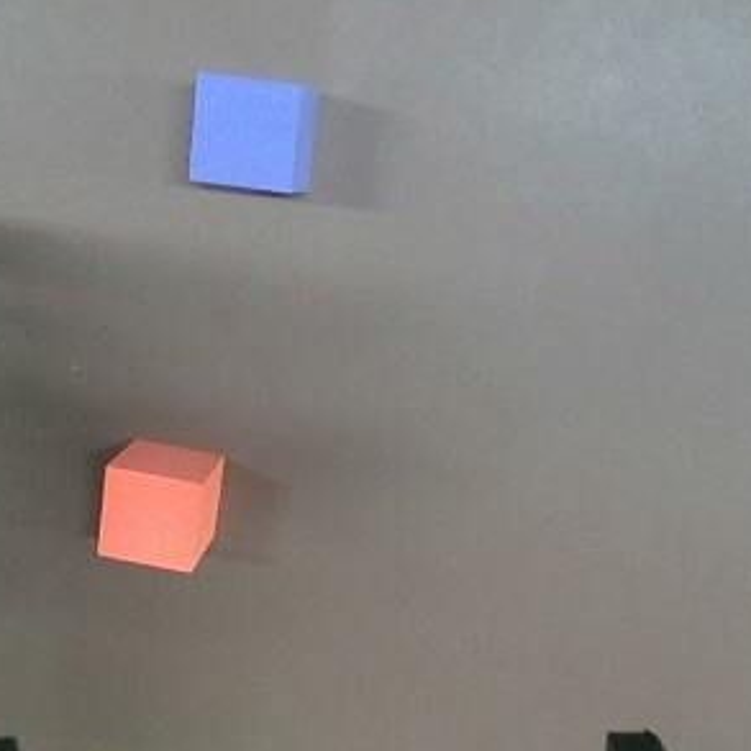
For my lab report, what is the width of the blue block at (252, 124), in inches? 2.7 inches
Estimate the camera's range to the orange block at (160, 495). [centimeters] 60.7 centimeters
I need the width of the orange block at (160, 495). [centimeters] 7.1 centimeters
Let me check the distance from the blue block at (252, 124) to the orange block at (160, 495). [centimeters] 22.9 centimeters
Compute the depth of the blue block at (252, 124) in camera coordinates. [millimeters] 555 millimeters
